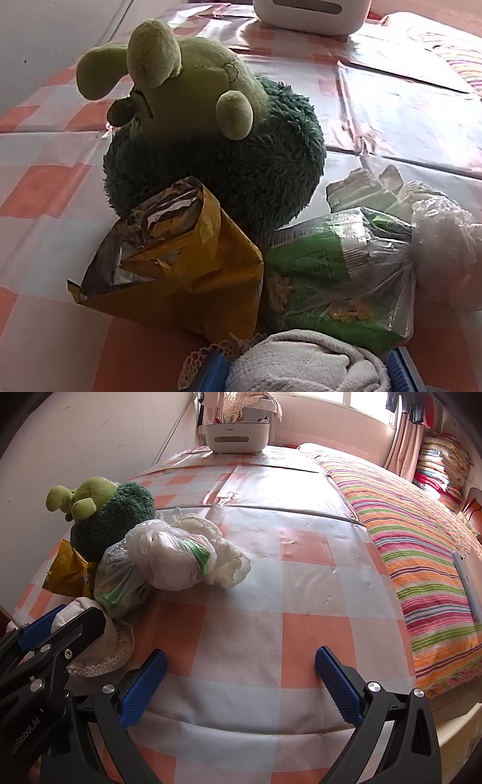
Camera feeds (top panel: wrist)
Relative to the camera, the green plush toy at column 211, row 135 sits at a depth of fifteen centimetres.
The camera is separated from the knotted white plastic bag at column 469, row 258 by twelve centimetres.
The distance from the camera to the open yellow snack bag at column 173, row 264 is twelve centimetres.
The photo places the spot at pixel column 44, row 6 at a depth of fifty-nine centimetres.
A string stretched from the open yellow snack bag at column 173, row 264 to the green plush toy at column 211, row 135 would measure six centimetres.
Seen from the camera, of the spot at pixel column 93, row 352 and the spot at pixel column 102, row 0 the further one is the spot at pixel column 102, row 0.
